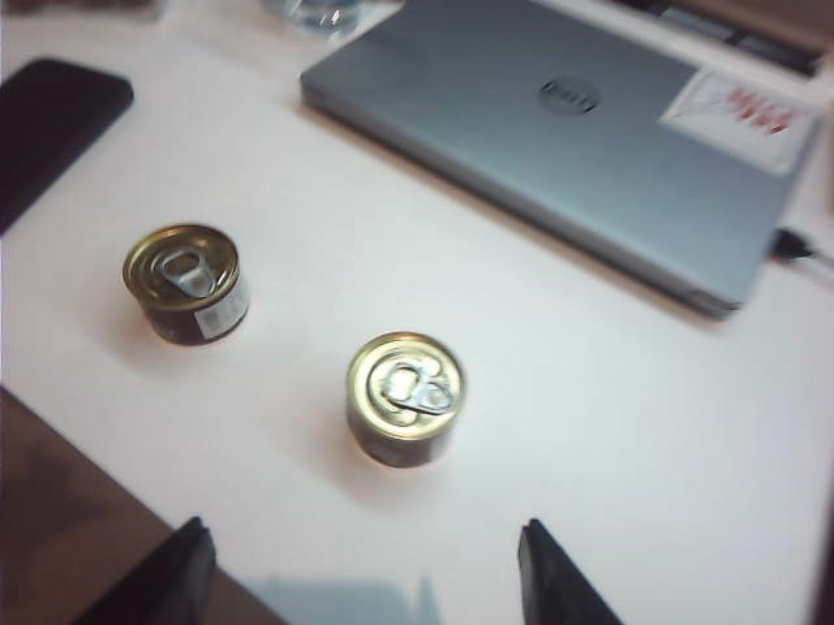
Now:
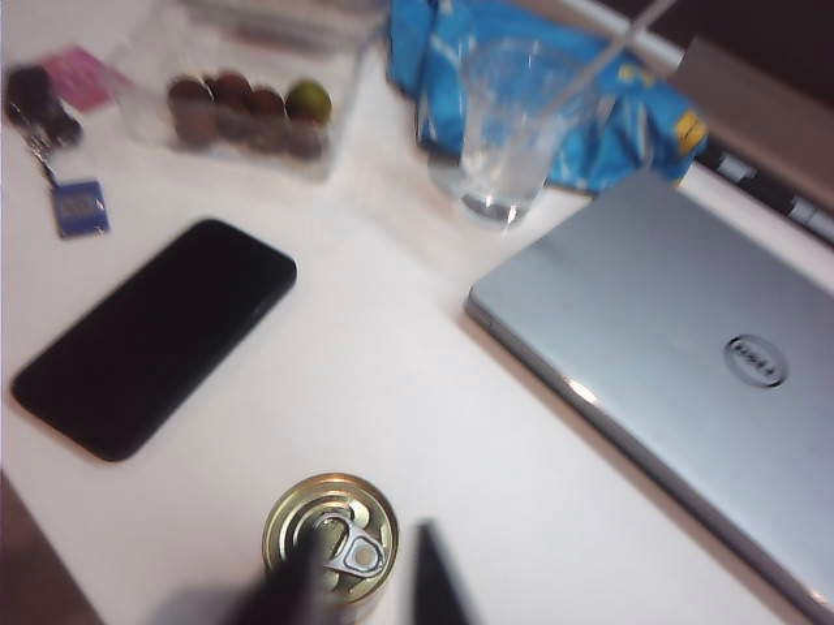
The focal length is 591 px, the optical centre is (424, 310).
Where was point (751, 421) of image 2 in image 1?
[562, 137]
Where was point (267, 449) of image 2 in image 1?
[121, 226]
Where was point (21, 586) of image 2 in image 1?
out of view
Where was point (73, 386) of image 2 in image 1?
out of view
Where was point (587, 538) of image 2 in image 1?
[424, 248]
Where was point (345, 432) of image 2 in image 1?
[195, 205]
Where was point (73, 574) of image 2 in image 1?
out of view
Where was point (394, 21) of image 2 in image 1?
out of view
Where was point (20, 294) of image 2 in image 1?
out of view
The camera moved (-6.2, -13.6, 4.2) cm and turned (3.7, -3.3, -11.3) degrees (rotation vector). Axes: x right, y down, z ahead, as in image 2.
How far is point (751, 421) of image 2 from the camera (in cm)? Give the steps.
In image 1: (562, 137)
Lens distortion: small
Corrected for the turn = (562, 137) rotated by (-3.7, 3.3, 11.3) degrees = (624, 209)
Disparity in y = 209 - 421 = -212 px
Pixels from centre = 209 - 310 = -101 px
Depth = (focal length × move down - pixels from centre × move ahead) / disparity = (591 × (-13.6) - (-101) × 4.2) / (-212) = (-8037.6 - (-424.2)) / (-212) = -7613.4 / (-212) = 35.9 cm
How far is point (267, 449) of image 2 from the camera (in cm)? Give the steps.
In image 1: (121, 226)
Lens distortion: small
Corrected for the turn = (121, 226) rotated by (-3.7, 3.3, 11.3) degrees = (183, 214)
Disparity in y = 214 - 449 = -235 px
Pixels from centre = 214 - 310 = -96 px
Depth = (focal length × move down - pixels from centre × move ahead) / disparity = (591 × (-13.6) - (-96) × 4.2) / (-235) = (-8037.6 - (-403.2)) / (-235) = -7634.4 / (-235) = 32.5 cm
